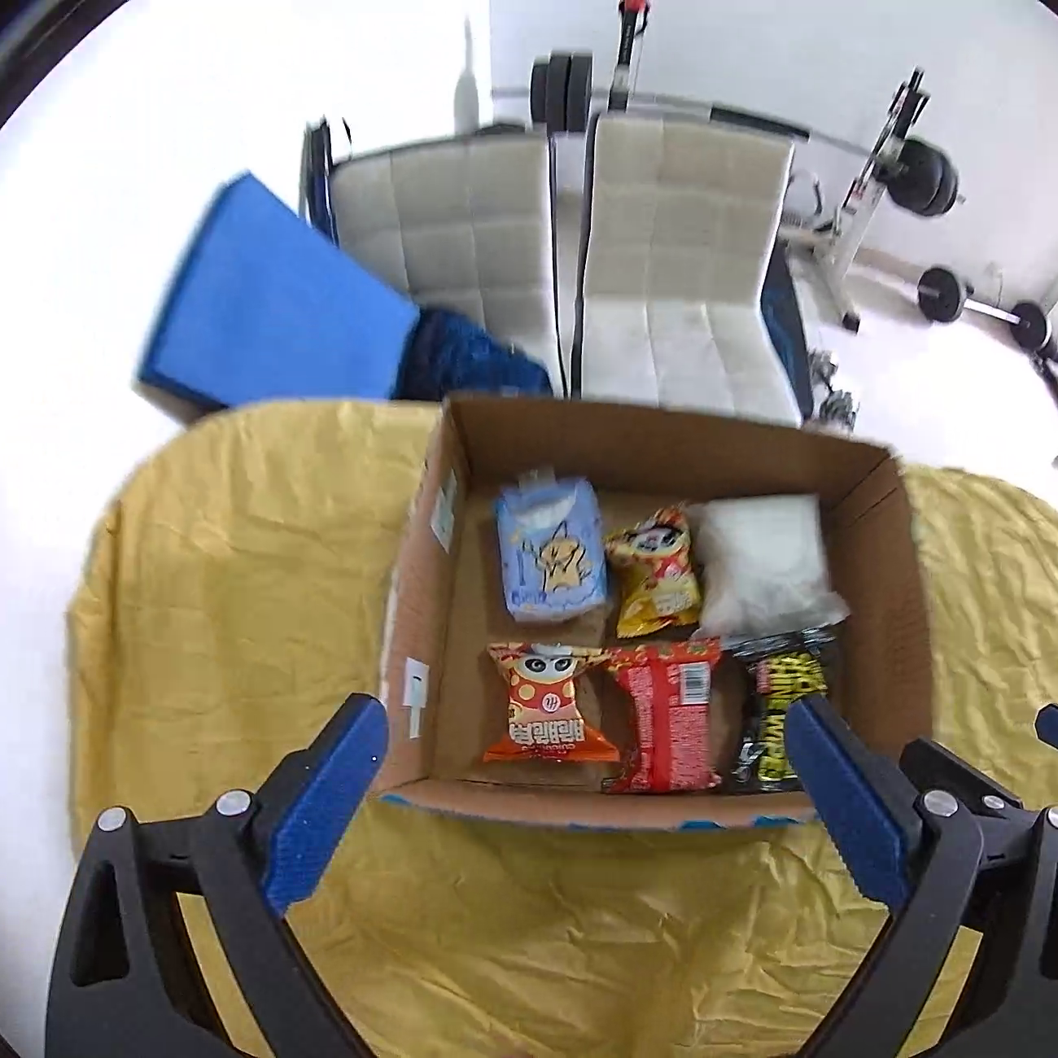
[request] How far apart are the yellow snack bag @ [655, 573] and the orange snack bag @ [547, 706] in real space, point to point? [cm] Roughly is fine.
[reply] Approx. 11 centimetres
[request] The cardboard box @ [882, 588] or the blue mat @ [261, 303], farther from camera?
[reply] The blue mat
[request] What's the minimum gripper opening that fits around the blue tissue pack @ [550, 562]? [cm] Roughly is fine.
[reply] Approx. 7 centimetres
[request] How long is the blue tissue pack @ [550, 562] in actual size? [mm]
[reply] Approx. 102 millimetres
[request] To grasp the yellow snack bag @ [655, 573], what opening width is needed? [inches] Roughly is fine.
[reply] Approx. 2 inches
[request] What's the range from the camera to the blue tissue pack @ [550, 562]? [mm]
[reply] Approx. 335 millimetres
